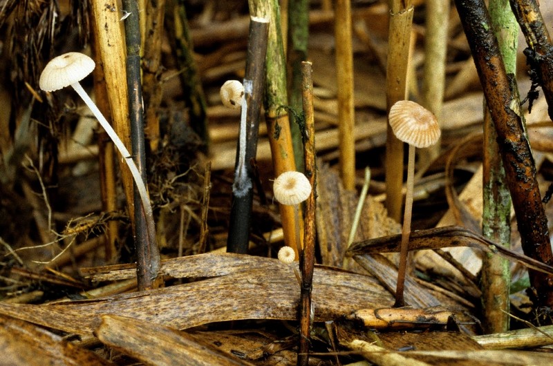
> Find the real distance, not the image one, between the tan mushroom cap seen at (66, 71) and the brown mottled leaf seen at (159, 340). In inches, please. A rough figure will do. Tell me briefly.
My estimate is 2 inches.
> Can you tell how far the tan mushroom cap seen at (66, 71) is from the camera? In inches, please. A rough figure will do. Tell me briefly.
6 inches, roughly.
> Guess how far the brown mottled leaf seen at (159, 340) is from the lens. In inches, please. A rough figure will do. Tell me briefly.
Roughly 6 inches.
> Distance of the surface at (529, 182) from the lens? In inches, please. A rough figure will do. Tell me briefly.
Looks like 6 inches.
> Please report the distance between the lens and the mushroom seen at (415, 135). In inches, please. A rough figure will do. Tell me briefly.
About 6 inches.
> Report the depth value at the mushroom stem seen at (124, 155). In inches, please. A rough figure will do. Tell me briefly.
6 inches.
> what is distance of the surface at (395, 81) to the camera
In inches, please. A rough figure will do. Tell me briefly.
7 inches or so.
